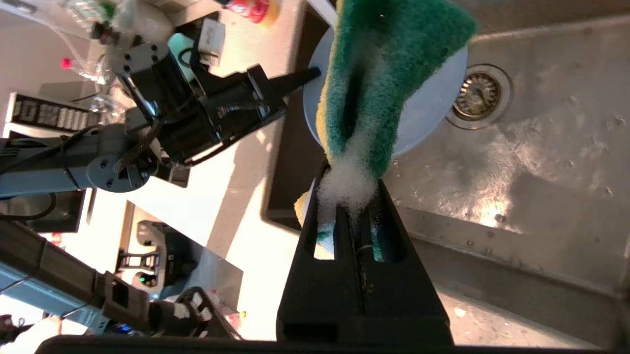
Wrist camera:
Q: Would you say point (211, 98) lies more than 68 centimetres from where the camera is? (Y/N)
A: N.
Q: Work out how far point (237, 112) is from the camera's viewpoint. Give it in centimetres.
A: 36 centimetres.
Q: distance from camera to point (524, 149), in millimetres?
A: 488 millimetres.
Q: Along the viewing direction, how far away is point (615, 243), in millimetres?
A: 402 millimetres.
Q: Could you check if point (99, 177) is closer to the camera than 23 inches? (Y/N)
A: Y.
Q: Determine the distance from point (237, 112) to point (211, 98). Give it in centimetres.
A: 3 centimetres.
